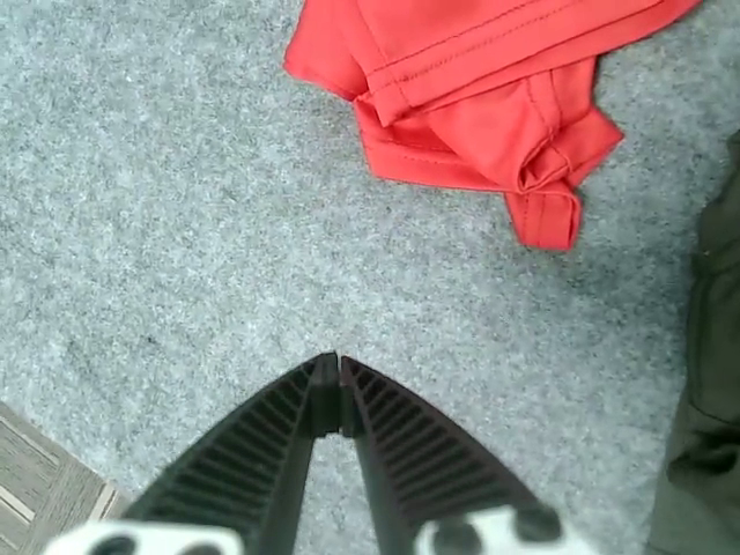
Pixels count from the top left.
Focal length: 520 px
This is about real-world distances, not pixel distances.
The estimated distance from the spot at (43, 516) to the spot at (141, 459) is 1127 millimeters.
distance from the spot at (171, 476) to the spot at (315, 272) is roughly 149 millimeters
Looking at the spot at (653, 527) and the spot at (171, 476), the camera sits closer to the spot at (171, 476).
